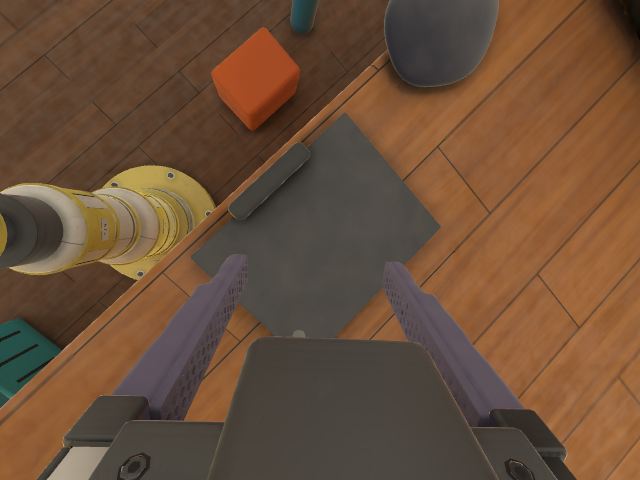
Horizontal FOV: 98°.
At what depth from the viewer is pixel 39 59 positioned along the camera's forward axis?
0.945 meters

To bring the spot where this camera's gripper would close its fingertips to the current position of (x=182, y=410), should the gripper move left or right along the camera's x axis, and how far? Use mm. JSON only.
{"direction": "left", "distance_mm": 38}

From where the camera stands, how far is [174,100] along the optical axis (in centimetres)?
102.9

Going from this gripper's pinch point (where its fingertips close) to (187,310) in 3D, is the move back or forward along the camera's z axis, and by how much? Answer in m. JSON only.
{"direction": "back", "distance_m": 0.061}

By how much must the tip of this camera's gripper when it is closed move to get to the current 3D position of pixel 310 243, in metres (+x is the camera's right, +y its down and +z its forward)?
(-0.010, -0.014, 0.190)

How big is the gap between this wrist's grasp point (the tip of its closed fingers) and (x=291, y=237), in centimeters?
18.9

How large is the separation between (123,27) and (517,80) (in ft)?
4.076

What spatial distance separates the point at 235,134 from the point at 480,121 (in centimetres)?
88.9

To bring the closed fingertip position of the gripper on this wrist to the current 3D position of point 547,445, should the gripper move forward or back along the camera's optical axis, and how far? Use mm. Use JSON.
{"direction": "back", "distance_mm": 103}

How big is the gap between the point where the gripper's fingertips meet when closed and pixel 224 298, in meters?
0.062

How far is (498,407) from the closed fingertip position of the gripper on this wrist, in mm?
109

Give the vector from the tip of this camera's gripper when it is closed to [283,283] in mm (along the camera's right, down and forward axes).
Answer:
(-44, 37, 187)

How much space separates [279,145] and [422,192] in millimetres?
812

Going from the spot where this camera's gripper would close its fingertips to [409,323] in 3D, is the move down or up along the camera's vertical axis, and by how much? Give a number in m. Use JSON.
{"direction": "down", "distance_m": 0.018}

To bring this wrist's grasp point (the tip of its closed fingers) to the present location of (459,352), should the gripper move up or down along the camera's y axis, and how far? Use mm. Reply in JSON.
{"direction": "down", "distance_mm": 19}

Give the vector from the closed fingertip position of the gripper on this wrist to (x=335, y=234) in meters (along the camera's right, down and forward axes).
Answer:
(0.022, -0.026, 0.195)

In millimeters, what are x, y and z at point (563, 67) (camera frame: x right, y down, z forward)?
(397, -281, 457)

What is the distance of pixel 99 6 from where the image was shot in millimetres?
966

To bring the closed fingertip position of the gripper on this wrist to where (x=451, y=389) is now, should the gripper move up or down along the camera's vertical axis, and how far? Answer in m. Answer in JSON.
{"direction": "down", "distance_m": 0.028}

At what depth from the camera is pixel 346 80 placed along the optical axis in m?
1.141
